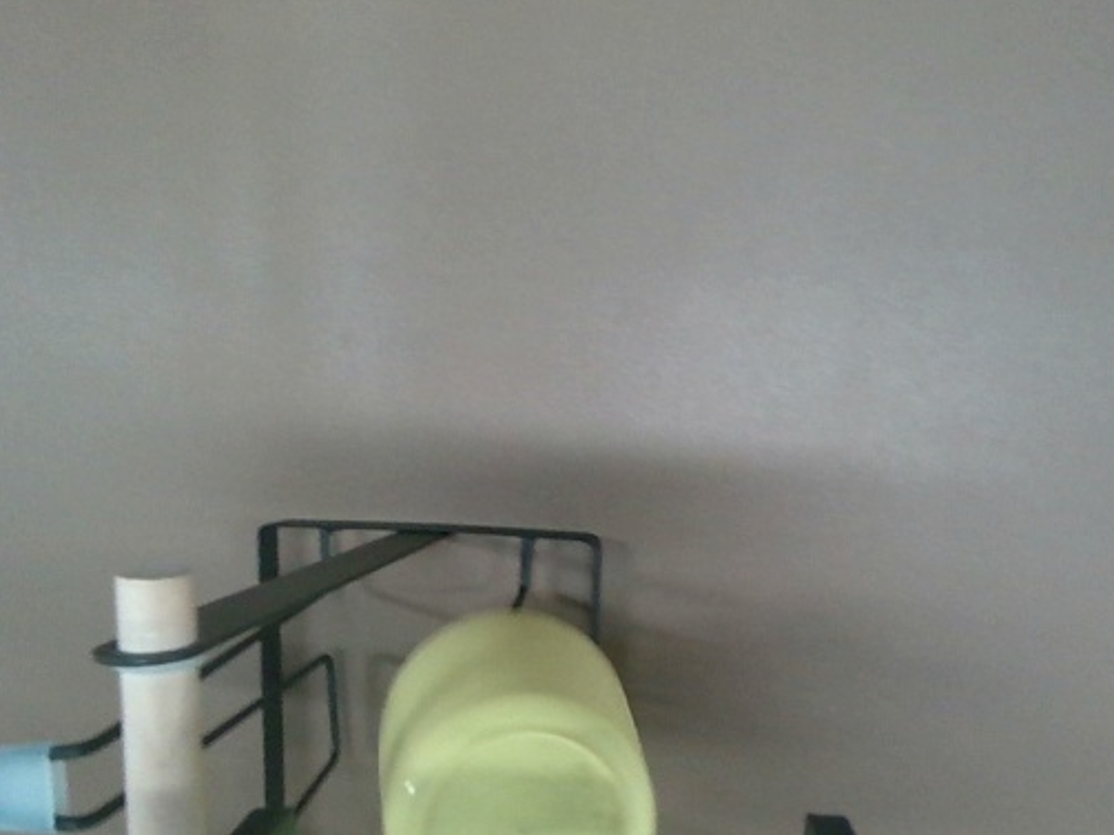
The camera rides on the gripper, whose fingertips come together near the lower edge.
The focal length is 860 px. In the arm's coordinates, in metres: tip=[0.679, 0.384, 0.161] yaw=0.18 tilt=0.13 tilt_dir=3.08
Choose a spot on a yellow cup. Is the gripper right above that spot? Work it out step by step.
Yellow cup: at (519, 782)
Where the gripper would land: (582, 779)
Error right in the image ≈ -0.014 m
Error up in the image ≈ 0.000 m
Image right, in the arm's axes = (cos(yaw), sin(yaw)) = (cos(0.18), sin(0.18)) = (0.984, 0.179)
Image up, in the arm's axes = (-sin(yaw), cos(yaw)) = (-0.179, 0.984)
Move = error right × image right + error up × image up = -0.014 × (0.984, 0.179) + 0.000 × (-0.179, 0.984) = (-0.014, -0.003) m
Target = tip + move = (0.679, 0.384) + (-0.014, -0.003) = (0.665, 0.381) m
Length of the move = √((-0.014)² + (-0.003)²) = 0.014 m
Lined up (within 0.02 m)? 0.014 < 0.02, so yes
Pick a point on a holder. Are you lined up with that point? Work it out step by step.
Holder: at (326, 579)
Where the gripper would land: (582, 779)
Error right in the image ≈ -0.076 m
Error up in the image ≈ 0.038 m
Image right, in the arm's axes = (cos(yaw), sin(yaw)) = (cos(0.18), sin(0.18)) = (0.984, 0.179)
Image up, in the arm's axes = (-sin(yaw), cos(yaw)) = (-0.179, 0.984)
Move = error right × image right + error up × image up = -0.076 × (0.984, 0.179) + 0.038 × (-0.179, 0.984) = (-0.082, 0.024) m
Target = tip + move = (0.679, 0.384) + (-0.082, 0.024) = (0.597, 0.408) m
Length of the move = √((-0.082)² + 0.024²) = 0.085 m
Lined up (within 0.02 m)? 0.085 ≥ 0.02, so no
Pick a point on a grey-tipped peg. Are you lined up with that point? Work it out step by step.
Grey-tipped peg: at (3, 782)
Where the gripper would land: (582, 779)
Error right in the image ≈ -0.128 m
Error up in the image ≈ 0.001 m
Image right, in the arm's axes = (cos(yaw), sin(yaw)) = (cos(0.18), sin(0.18)) = (0.984, 0.179)
Image up, in the arm's axes = (-sin(yaw), cos(yaw)) = (-0.179, 0.984)
Move = error right × image right + error up × image up = -0.128 × (0.984, 0.179) + 0.001 × (-0.179, 0.984) = (-0.126, -0.022) m
Target = tip + move = (0.679, 0.384) + (-0.126, -0.022) = (0.553, 0.362) m
Length of the move = √((-0.126)² + (-0.022)²) = 0.128 m
Lined up (within 0.02 m)? 0.128 ≥ 0.02, so no
